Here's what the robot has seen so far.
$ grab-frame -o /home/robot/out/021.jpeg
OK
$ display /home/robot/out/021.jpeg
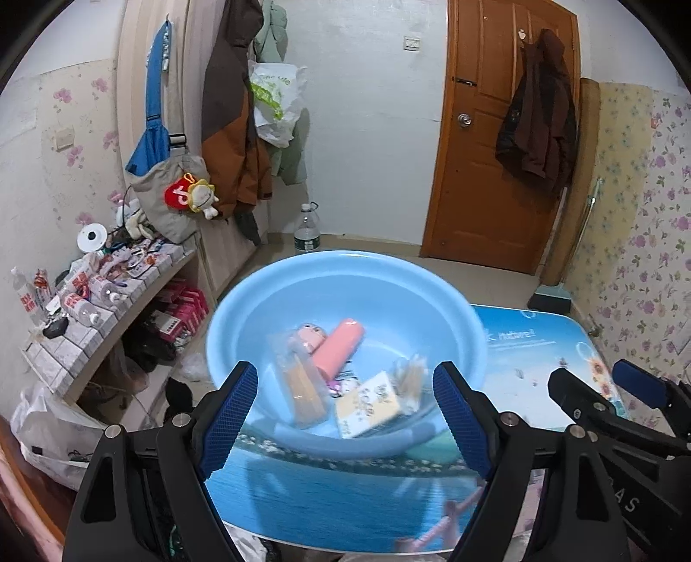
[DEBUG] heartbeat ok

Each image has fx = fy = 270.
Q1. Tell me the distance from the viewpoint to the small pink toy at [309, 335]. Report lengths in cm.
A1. 30.7

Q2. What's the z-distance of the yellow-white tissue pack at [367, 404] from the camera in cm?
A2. 22.0

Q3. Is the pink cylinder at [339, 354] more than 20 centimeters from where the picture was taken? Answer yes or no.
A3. Yes.

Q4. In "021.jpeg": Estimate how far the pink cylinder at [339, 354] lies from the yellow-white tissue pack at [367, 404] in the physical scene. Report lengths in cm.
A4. 8.0

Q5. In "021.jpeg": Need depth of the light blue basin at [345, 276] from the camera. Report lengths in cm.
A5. 33.5

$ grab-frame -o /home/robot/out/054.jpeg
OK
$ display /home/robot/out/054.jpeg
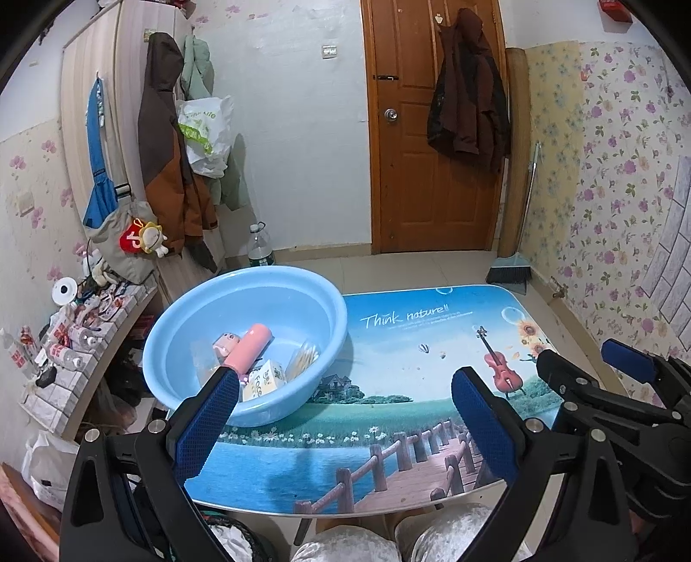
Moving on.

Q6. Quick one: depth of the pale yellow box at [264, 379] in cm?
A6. 27.1

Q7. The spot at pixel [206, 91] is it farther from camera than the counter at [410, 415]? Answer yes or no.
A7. Yes.

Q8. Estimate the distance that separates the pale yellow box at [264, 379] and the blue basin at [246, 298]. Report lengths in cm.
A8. 15.7

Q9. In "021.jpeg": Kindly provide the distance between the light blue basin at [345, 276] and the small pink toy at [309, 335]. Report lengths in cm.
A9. 8.6

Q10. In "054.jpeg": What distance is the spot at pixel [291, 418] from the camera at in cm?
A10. 28.3

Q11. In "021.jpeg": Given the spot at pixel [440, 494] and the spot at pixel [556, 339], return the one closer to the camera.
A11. spot at pixel [440, 494]

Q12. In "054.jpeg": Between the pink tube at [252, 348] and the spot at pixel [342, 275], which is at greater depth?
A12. spot at pixel [342, 275]

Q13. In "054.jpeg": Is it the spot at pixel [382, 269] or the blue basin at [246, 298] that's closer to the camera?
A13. blue basin at [246, 298]

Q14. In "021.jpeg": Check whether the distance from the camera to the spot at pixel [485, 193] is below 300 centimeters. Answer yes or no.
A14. Yes.

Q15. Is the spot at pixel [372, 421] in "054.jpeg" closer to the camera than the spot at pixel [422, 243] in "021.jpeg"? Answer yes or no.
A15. Yes.

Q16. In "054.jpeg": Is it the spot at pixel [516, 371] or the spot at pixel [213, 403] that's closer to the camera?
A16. spot at pixel [213, 403]

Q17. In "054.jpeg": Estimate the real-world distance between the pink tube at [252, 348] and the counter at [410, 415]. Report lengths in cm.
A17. 22.5

